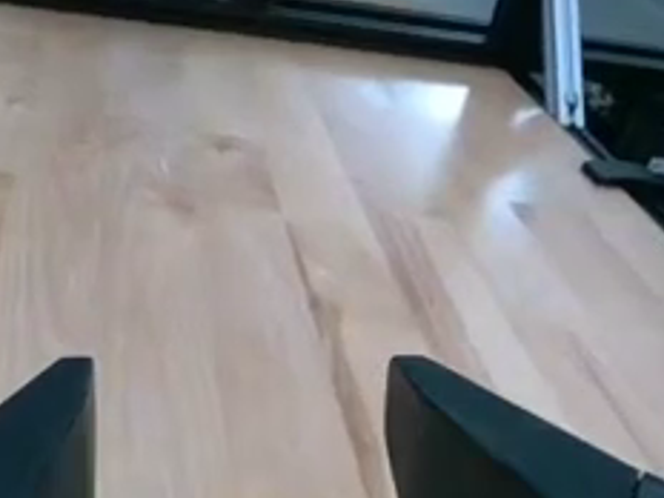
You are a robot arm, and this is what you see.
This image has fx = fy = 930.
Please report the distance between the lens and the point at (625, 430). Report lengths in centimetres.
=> 39.7 centimetres
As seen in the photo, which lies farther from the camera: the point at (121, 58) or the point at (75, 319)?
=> the point at (121, 58)
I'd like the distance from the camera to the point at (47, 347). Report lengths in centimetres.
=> 34.5 centimetres
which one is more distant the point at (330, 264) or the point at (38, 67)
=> the point at (38, 67)
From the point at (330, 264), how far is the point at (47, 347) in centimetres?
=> 15.5 centimetres
